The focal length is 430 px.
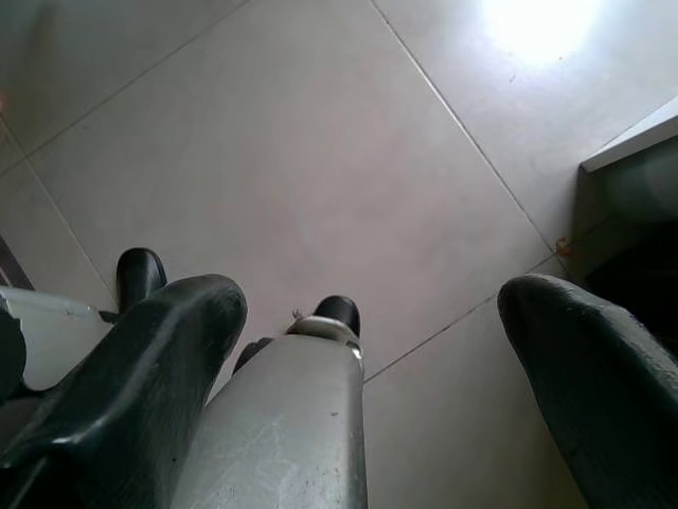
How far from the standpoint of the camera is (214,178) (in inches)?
25.57

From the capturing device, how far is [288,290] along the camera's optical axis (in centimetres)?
64.4

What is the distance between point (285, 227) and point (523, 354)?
56.5 centimetres

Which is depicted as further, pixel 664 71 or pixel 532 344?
pixel 664 71

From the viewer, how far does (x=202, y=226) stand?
2.129ft

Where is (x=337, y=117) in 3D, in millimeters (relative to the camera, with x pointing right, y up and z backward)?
(2, 196, -646)

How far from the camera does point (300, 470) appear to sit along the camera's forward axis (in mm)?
117

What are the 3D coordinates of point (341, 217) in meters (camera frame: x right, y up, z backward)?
(0.008, 0.045, -0.642)

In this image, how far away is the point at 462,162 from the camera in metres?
0.640

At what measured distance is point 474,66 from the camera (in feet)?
2.103

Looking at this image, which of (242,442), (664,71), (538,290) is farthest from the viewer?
(664,71)

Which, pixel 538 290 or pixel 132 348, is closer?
pixel 132 348

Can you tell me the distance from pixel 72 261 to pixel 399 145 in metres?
0.526

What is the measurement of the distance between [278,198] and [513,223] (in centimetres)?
35.2

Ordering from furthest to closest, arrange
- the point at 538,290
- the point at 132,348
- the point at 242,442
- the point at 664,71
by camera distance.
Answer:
the point at 664,71 > the point at 242,442 > the point at 538,290 > the point at 132,348

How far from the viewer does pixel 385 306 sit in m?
0.637

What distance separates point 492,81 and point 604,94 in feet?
0.538

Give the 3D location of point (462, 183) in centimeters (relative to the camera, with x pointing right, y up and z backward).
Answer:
(18.8, 9.5, -63.9)

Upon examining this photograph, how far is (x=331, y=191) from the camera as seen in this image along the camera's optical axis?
25.34 inches

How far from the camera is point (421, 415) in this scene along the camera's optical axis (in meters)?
0.629

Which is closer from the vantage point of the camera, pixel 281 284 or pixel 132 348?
pixel 132 348

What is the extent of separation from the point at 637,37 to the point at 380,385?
2.068 feet

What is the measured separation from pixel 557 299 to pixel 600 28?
729mm
